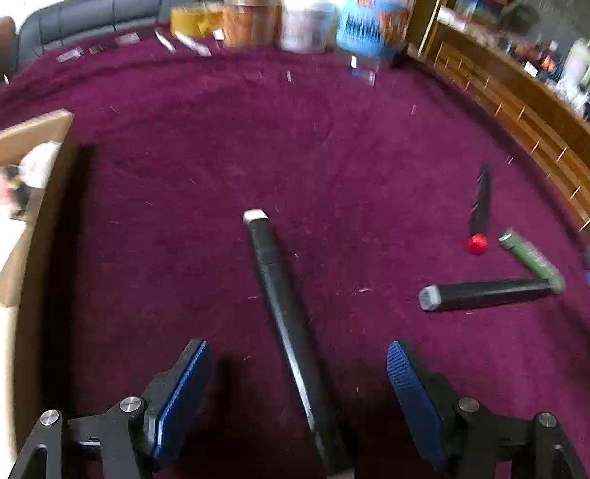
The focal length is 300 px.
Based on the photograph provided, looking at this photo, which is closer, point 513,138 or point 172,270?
point 172,270

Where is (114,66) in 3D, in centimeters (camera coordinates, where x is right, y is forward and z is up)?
(-25.0, 31.4, 24.9)

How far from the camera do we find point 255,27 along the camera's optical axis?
35.2cm

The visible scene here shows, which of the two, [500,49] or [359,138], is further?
[500,49]

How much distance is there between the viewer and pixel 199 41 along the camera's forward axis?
384 mm

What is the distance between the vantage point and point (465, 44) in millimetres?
883

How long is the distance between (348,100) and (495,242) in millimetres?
212

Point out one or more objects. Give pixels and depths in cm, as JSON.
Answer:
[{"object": "wooden tray", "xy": [49, 170], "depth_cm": 14.4}, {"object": "long black marker", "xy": [295, 341], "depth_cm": 12.7}]

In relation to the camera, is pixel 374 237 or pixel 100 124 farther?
pixel 100 124

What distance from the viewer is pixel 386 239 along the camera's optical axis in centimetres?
18.8

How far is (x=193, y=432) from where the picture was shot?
104mm

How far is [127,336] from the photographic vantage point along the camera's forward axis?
0.406 feet

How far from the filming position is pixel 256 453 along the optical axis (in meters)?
0.103

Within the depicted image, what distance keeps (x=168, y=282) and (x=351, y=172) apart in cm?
15.3

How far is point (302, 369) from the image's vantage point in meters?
0.120

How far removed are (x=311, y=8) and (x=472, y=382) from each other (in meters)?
0.470

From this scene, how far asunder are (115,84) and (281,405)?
37.2 cm

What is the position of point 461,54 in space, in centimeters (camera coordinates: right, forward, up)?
(66.6, 91.7, 77.5)
